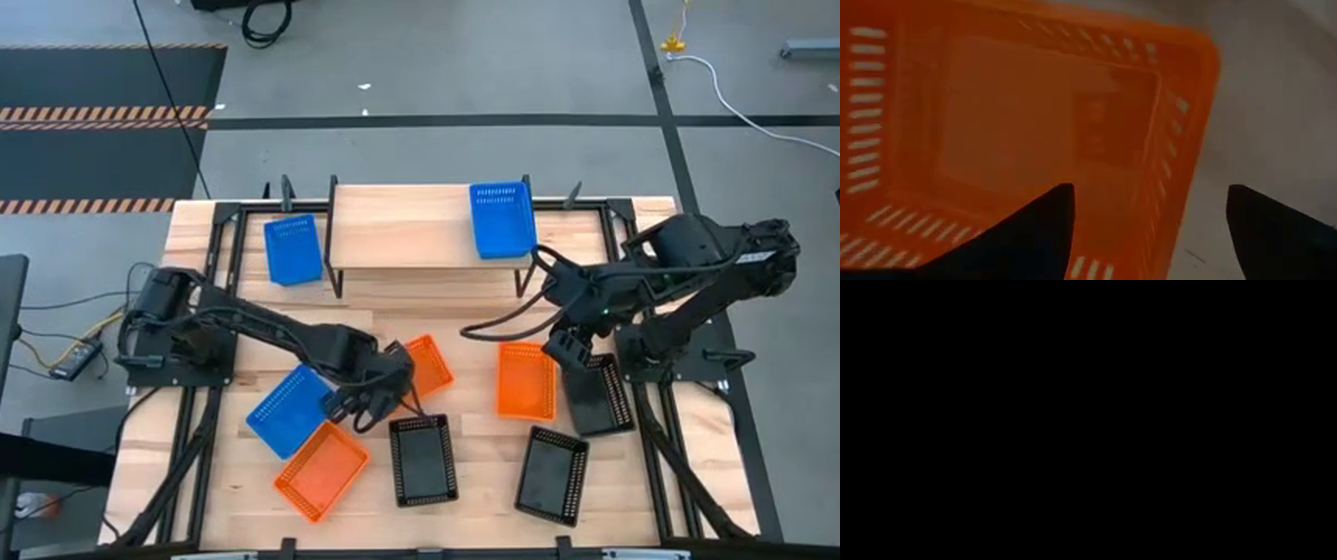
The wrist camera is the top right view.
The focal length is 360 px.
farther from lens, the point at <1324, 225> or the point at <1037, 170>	the point at <1037, 170>
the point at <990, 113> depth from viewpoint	6.7 in
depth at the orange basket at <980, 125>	6.8 in
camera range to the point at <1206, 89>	3.6 in
